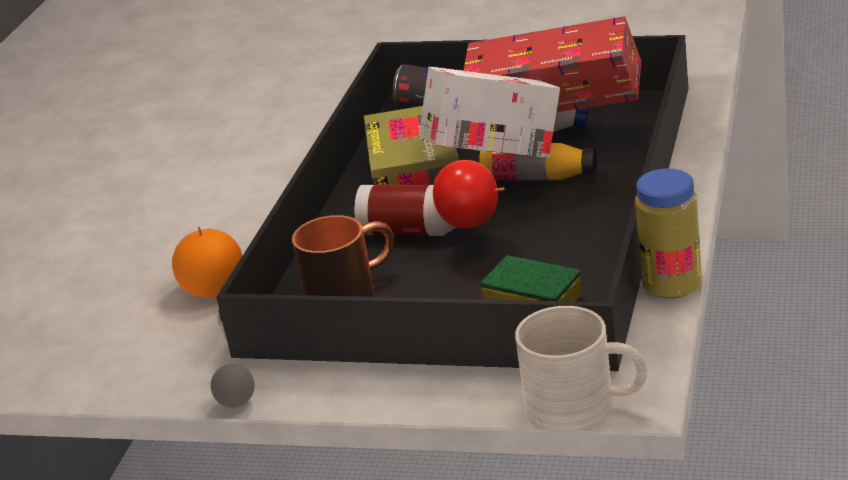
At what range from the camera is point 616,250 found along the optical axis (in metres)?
1.710

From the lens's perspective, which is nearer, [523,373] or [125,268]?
[523,373]

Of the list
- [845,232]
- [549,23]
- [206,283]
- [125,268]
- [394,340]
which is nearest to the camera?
[394,340]

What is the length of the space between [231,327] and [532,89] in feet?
1.401

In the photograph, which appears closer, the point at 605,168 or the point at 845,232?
the point at 605,168

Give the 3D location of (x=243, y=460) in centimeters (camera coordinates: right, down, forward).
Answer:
(-32.0, 39.0, 283.4)

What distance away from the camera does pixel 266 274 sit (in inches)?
67.51

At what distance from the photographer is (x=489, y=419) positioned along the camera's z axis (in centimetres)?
149.3

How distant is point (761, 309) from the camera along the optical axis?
300.8 cm

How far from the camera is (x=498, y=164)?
1.850 meters

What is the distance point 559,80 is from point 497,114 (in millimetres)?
112

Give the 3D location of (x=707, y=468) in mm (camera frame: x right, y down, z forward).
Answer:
(468, 377, 2641)

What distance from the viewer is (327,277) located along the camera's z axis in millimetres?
1658

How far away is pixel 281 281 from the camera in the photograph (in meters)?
1.752

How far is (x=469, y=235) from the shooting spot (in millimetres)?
1779

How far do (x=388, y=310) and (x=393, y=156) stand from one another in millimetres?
326

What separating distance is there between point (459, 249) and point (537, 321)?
283 mm
